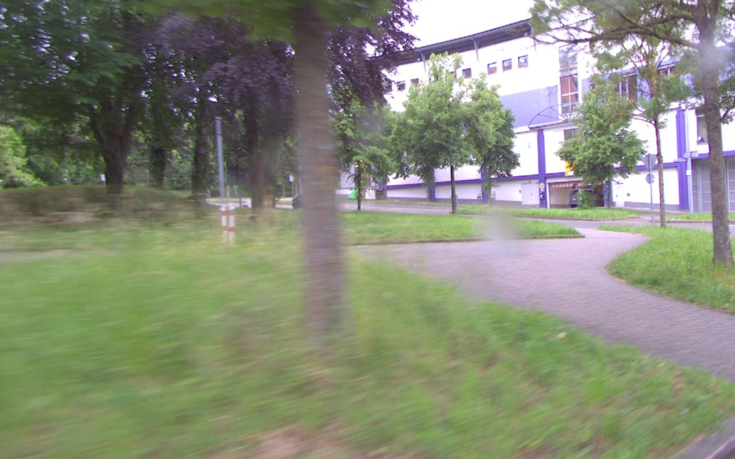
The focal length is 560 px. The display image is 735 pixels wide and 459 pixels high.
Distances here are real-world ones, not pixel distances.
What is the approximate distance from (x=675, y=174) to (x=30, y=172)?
5429 cm

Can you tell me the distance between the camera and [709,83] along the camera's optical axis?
8.42 m

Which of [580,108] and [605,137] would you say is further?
[580,108]

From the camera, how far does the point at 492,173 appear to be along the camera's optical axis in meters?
59.6

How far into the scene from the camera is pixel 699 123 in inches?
1689

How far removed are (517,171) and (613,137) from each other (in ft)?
55.5

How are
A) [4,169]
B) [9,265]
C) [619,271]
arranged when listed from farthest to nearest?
[4,169] > [619,271] > [9,265]

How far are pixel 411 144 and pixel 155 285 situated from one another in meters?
29.1

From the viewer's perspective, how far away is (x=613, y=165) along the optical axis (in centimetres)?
4181

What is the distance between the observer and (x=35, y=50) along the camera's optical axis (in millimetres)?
15599

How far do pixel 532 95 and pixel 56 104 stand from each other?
4735 cm

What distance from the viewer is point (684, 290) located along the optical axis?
7.87 meters

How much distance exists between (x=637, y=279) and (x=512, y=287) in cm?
238

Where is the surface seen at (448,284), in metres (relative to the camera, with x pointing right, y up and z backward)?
(1.17, -0.75, -7.89)

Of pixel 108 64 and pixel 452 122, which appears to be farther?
pixel 452 122

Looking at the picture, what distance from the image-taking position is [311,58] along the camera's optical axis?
399 cm

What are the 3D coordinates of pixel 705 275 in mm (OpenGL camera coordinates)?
(5259, -700, -8196)

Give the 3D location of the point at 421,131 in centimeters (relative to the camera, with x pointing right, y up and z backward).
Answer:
(329, 560, -3270)

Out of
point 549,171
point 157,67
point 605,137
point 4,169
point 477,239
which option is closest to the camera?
point 477,239

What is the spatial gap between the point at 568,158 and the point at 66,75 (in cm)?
3808

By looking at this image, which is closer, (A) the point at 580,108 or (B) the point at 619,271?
(B) the point at 619,271

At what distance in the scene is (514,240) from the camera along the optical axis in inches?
575

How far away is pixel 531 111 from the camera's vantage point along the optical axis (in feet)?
182
